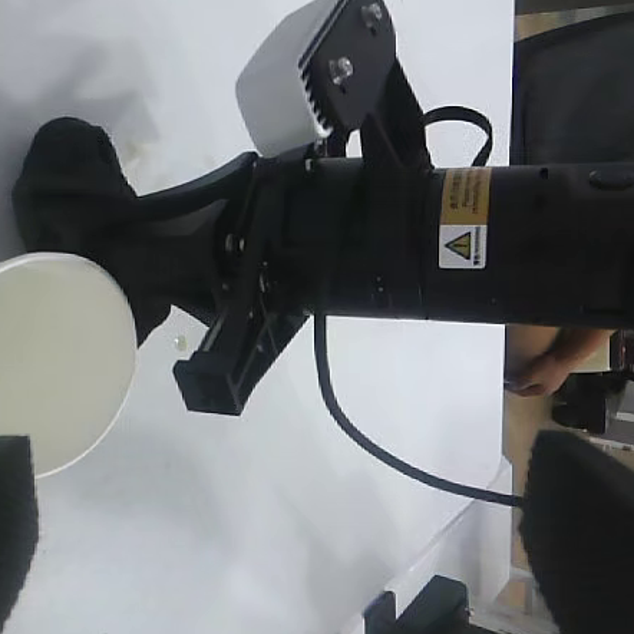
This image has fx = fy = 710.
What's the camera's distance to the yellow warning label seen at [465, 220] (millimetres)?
218 millimetres
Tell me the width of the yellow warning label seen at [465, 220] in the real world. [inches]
0.5 inches
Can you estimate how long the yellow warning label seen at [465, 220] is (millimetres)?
32 millimetres
